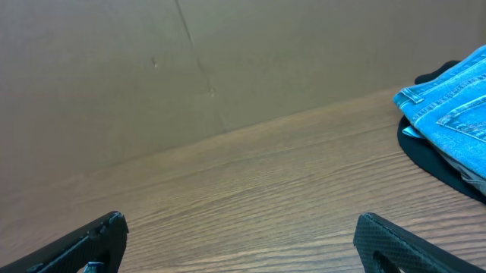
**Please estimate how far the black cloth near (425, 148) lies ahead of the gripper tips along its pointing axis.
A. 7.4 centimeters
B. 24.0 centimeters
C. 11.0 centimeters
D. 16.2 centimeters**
B. 24.0 centimeters

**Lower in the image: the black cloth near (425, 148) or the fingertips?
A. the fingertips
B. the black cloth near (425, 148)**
A. the fingertips

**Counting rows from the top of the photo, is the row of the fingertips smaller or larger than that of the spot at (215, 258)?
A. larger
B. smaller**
B. smaller

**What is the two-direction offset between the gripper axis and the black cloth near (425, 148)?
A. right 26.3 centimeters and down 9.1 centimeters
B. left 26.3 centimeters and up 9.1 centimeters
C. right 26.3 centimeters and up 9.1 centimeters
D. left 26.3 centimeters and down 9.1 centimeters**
A. right 26.3 centimeters and down 9.1 centimeters

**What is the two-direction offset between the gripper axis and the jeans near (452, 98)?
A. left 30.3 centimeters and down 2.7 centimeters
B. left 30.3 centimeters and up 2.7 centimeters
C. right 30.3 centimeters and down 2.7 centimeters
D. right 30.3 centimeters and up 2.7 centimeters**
C. right 30.3 centimeters and down 2.7 centimeters

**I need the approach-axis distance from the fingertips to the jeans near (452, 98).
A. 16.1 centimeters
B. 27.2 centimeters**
B. 27.2 centimeters

